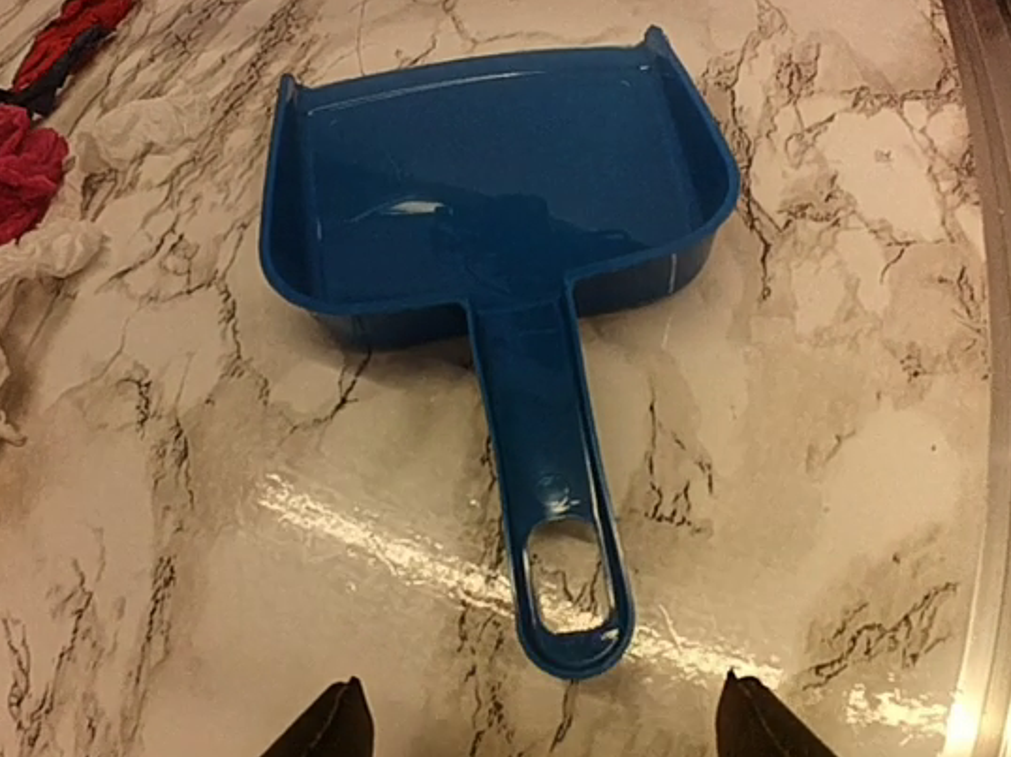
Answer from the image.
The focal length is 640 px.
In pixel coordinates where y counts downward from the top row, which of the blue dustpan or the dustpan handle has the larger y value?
the dustpan handle
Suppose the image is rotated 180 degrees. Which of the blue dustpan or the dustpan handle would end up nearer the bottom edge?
the blue dustpan
